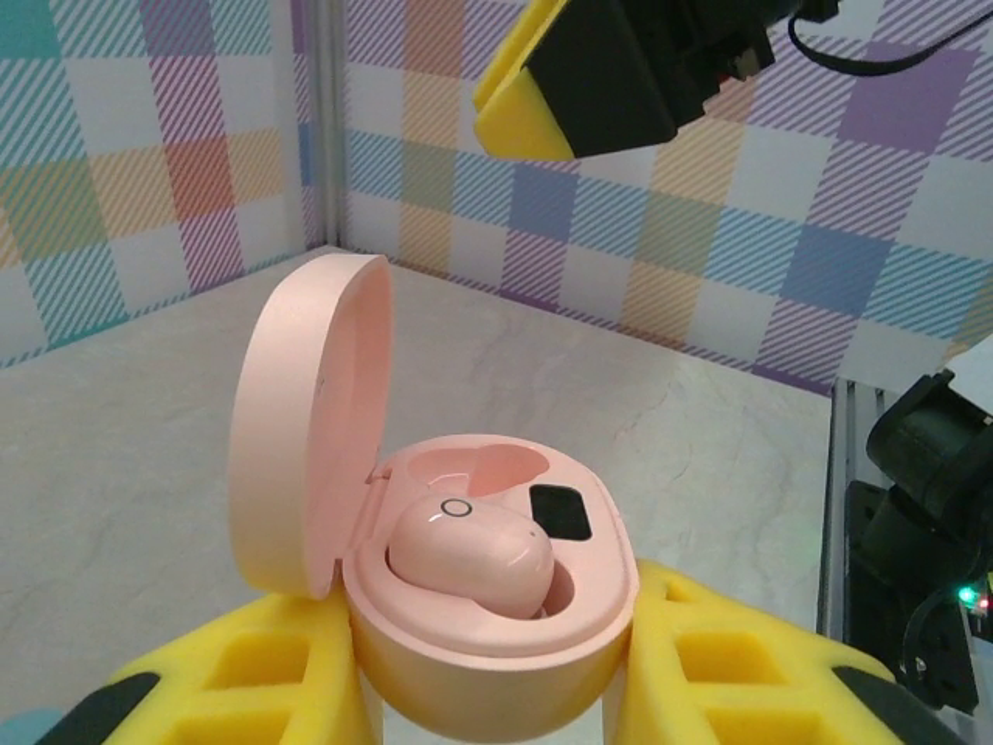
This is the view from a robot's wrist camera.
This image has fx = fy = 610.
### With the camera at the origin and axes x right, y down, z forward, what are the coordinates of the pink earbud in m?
(-0.001, 0.021, 0.071)

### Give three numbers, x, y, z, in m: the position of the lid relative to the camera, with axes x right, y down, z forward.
(-0.017, 0.004, 0.056)

